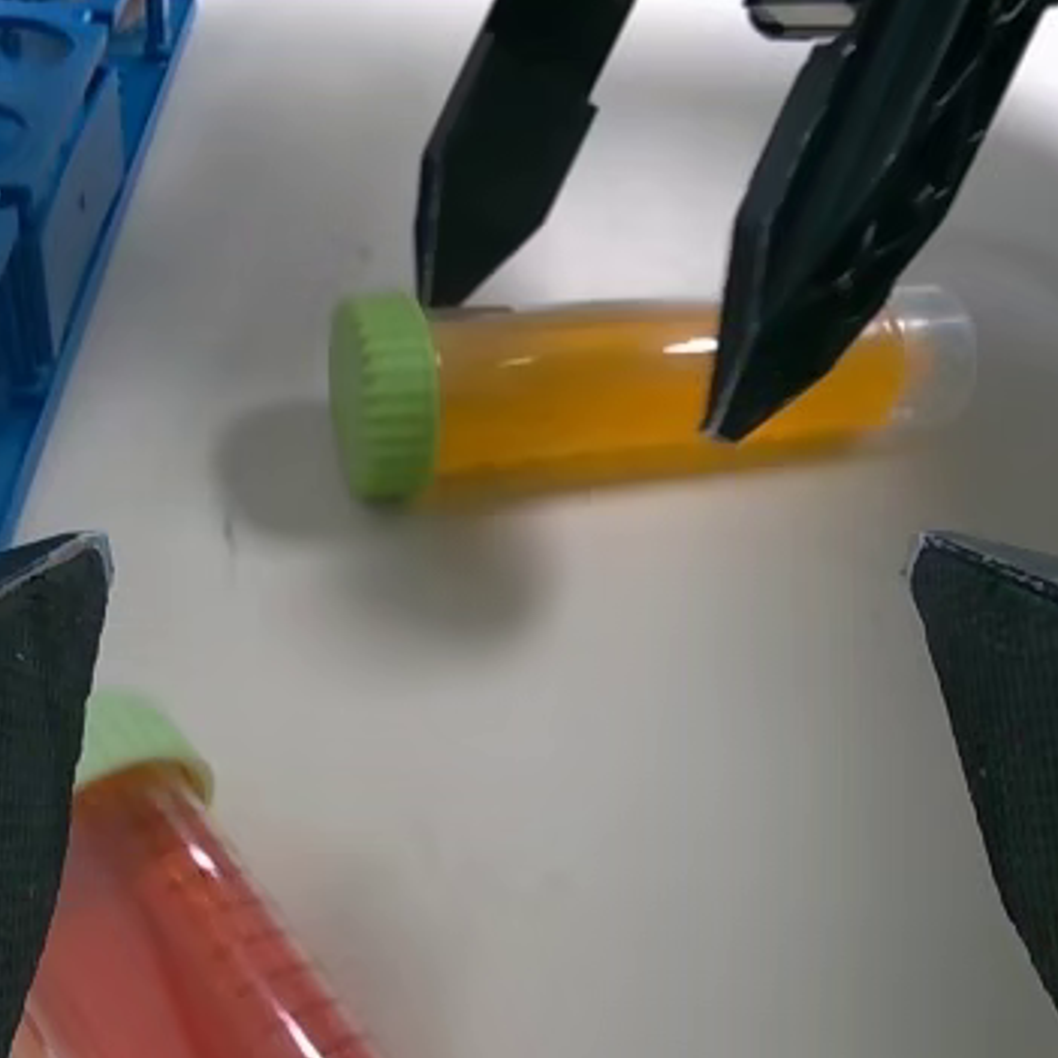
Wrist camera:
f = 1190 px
What is the real-world size of the pale green cap at (381, 348) at its longest (cm)? Digits only.
=> 3.5
